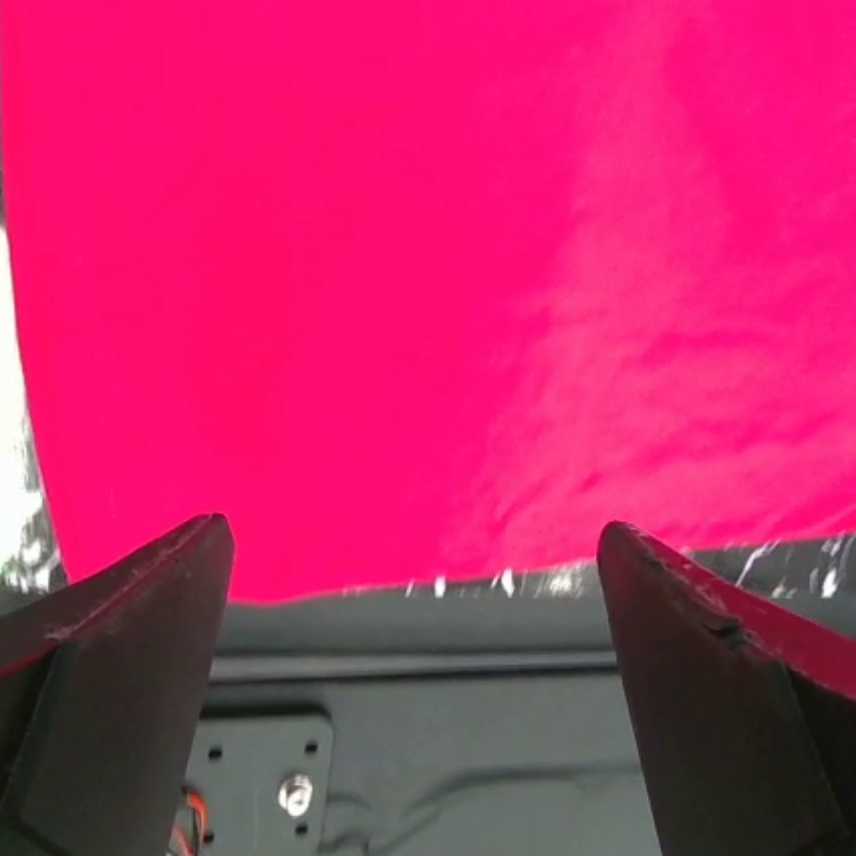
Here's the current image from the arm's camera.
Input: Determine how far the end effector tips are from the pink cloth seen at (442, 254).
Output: That's about 188 millimetres.
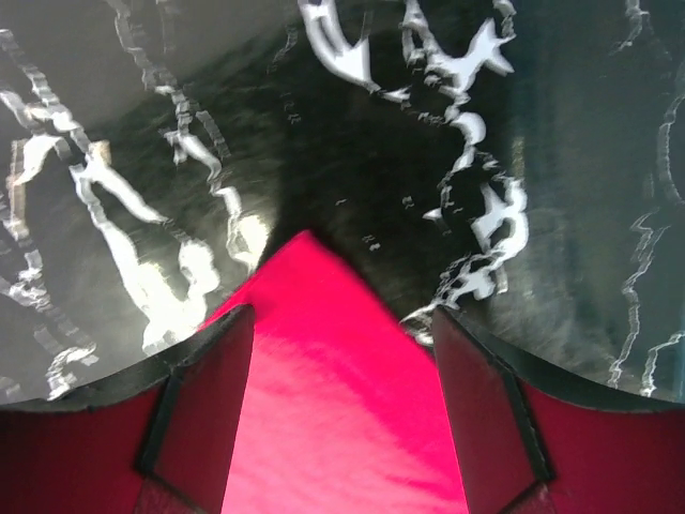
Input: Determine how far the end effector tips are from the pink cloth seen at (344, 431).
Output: That's about 61 millimetres.
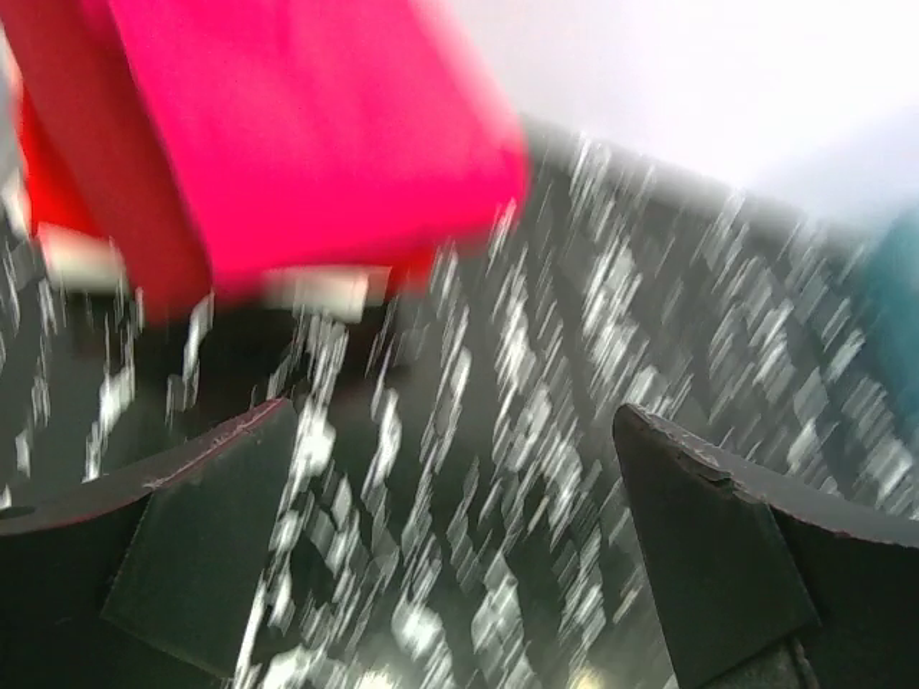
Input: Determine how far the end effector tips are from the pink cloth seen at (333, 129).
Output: That's about 218 millimetres.
